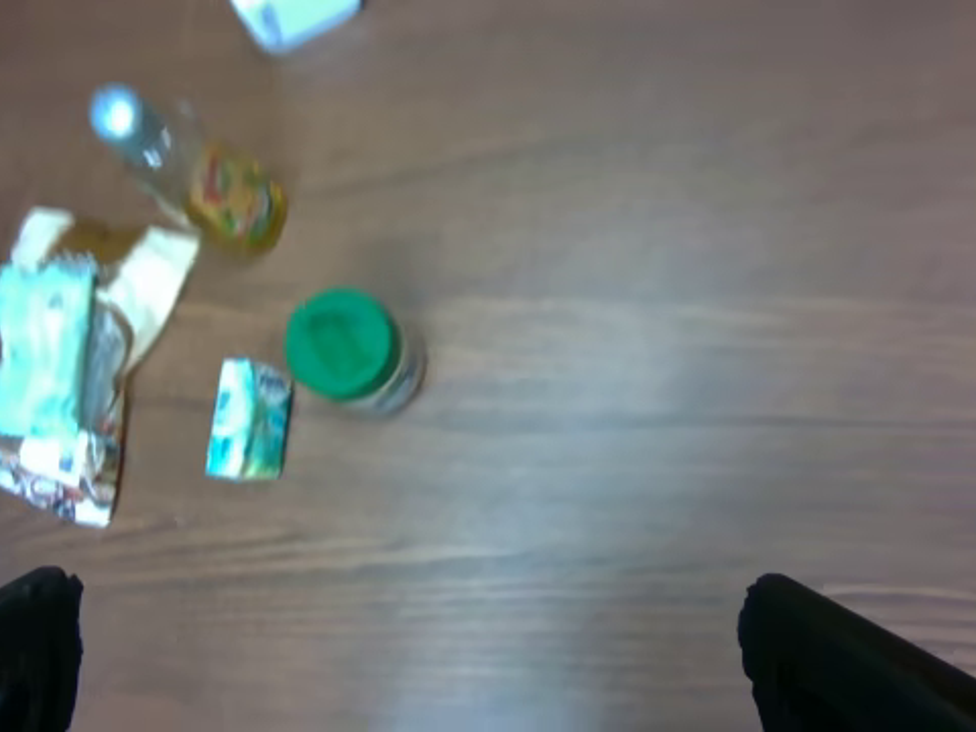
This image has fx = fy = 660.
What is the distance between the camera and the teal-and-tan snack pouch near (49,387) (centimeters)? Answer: Roughly 46.8 cm
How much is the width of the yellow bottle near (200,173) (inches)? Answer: Roughly 1.8 in
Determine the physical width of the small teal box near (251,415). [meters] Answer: Roughly 0.052 m
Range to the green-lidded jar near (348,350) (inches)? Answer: Roughly 15.0 in
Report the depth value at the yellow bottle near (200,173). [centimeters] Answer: Roughly 40.0 cm
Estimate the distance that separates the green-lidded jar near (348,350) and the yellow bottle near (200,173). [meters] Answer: Roughly 0.144 m
